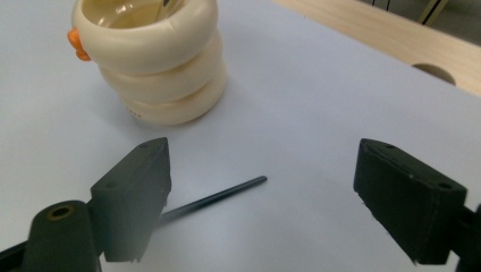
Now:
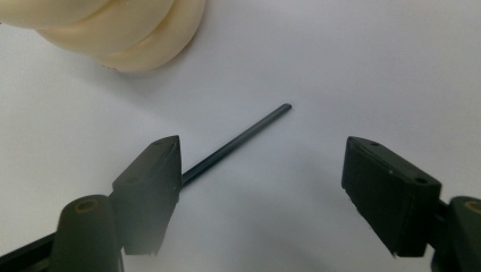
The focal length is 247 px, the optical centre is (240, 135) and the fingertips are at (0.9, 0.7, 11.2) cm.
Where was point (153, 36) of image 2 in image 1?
[176, 103]
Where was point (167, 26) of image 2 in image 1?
[192, 99]
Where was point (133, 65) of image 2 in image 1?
[153, 117]
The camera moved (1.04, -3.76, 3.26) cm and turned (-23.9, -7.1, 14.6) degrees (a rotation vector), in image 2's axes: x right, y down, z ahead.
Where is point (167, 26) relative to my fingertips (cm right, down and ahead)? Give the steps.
Same point in image 1: (192, 99)
Lens distortion: small
Corrected for the turn = (192, 99) rotated by (23.9, 7.1, -14.6) degrees = (196, -5)
Disparity in y = -5 - 26 = -31 px
Pixels from centre = -5 - 135 = -140 px
Depth = (focal length * move down - pixels from centre * move ahead) / disparity = (247 * (-3.76) - (-140) * 3.26) / (-31) = (-928.72 - (-456.4)) / (-31) = -472.32 / (-31) = 15.2 cm
Right of the camera = (x - centre x) * depth / focal length = (167 - 240) * 15.2 / 247 = -4.5 cm
Down from the camera = (y - centre y) * depth / focal length = (26 - 135) * 15.2 / 247 = -6.7 cm
Offset = (right, down, depth) - fingertips = (-4.5, -6.7, 15.2) - (0.9, 0.7, 11.2) = (-5.4, -7.4, 4.0) cm
Between the fingers? no
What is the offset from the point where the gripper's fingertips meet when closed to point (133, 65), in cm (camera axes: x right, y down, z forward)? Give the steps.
Same point in image 1: (153, 117)
Lens distortion: small
Corrected for the turn = (153, 117) rotated by (23.9, 7.1, -14.6) degrees = (163, 29)
Disparity in y = 29 - 65 = -36 px
Pixels from centre = 29 - 135 = -106 px
Depth = (focal length * move down - pixels from centre * move ahead) / disparity = (247 * (-3.76) - (-106) * 3.26) / (-36) = (-928.72 - (-345.56)) / (-36) = -583.16 / (-36) = 16.2 cm
Right of the camera = (x - centre x) * depth / focal length = (133 - 240) * 16.2 / 247 = -7.0 cm
Down from the camera = (y - centre y) * depth / focal length = (65 - 135) * 16.2 / 247 = -4.6 cm
Offset = (right, down, depth) - fingertips = (-7.0, -4.6, 16.2) - (0.9, 0.7, 11.2) = (-7.9, -5.3, 5.0) cm
Between the fingers? no
